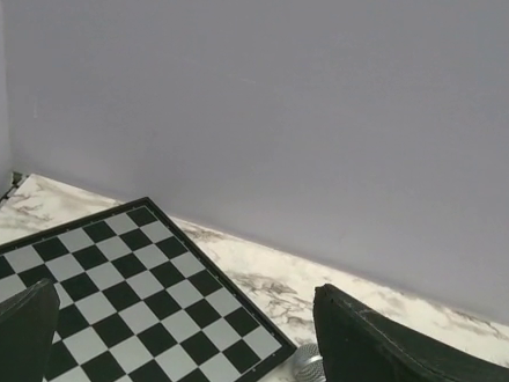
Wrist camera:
1. How distant is the chessboard at (160, 340) from the gripper fingertips (millimeters)? Digits only.
381
2. Lateral offset, tool tip to the purple cylindrical microphone at (309, 373) (millimeters)?
127 to the right
3. Would moving the gripper 300 millimetres in its pointing direction leave it still before the purple cylindrical microphone at (309, 373)?
no
